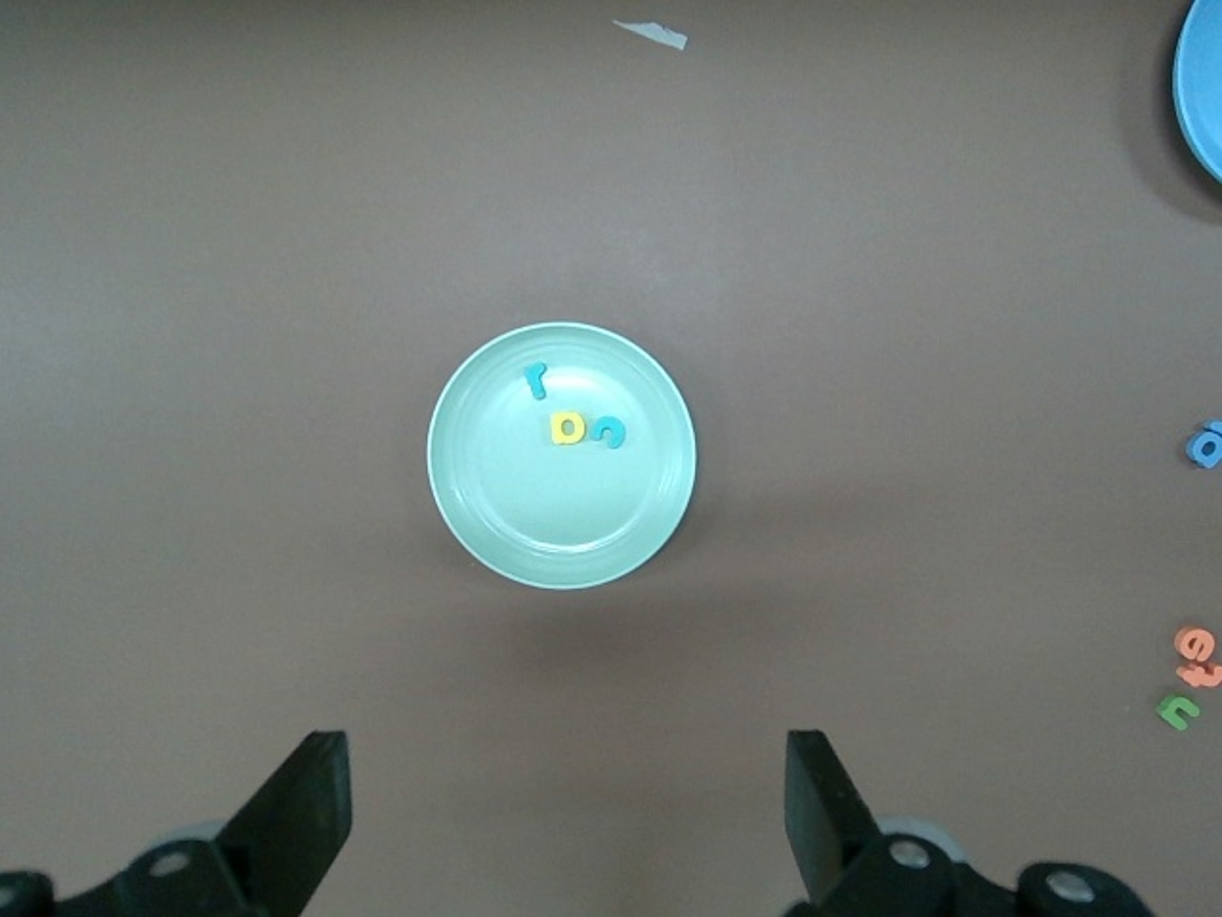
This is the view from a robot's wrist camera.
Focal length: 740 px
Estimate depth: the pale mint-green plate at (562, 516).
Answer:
roughly 0.568 meters
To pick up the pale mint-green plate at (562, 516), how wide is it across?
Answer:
roughly 0.198 meters
